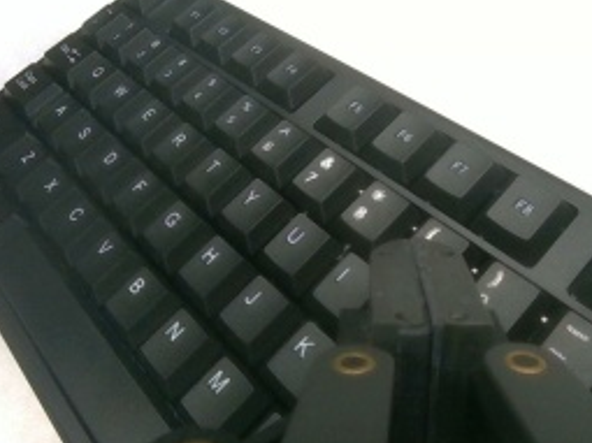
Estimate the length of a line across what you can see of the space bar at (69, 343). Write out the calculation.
Physical size ≈ 1.6 cm
Endpoints: (44, 361), (96, 326)
Apparent size = √((96 - 44)² + (361 - 326)²) = 63 px
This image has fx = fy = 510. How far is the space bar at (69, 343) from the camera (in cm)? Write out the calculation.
Depth = focal length × physical size / apparent size = 510 × 1.6 / 63 = 13.0 cm
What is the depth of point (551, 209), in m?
0.12
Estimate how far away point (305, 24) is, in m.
0.21
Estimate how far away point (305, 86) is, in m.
0.16
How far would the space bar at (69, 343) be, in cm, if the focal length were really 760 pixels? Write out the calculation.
Depth = focal length × physical size / apparent size = 760 × 1.6 / 63 = 19.3 cm
